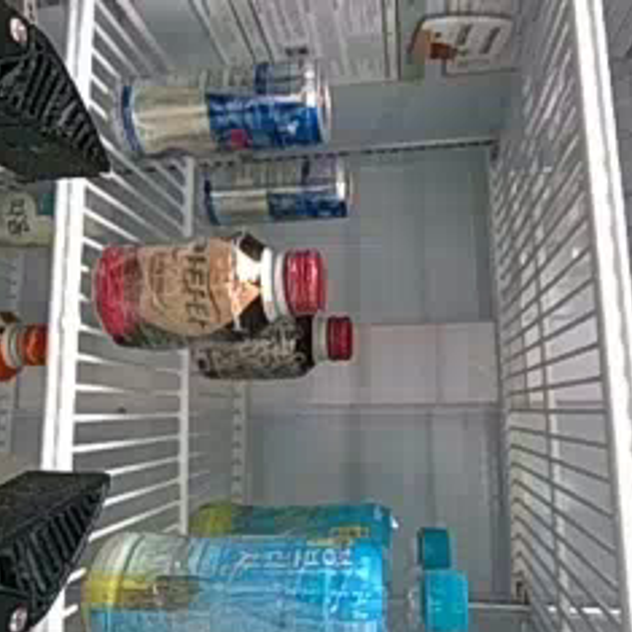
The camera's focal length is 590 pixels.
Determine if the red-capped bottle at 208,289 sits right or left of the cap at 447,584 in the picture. Left
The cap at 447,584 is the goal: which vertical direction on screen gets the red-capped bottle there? Down
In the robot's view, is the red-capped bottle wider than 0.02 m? Yes
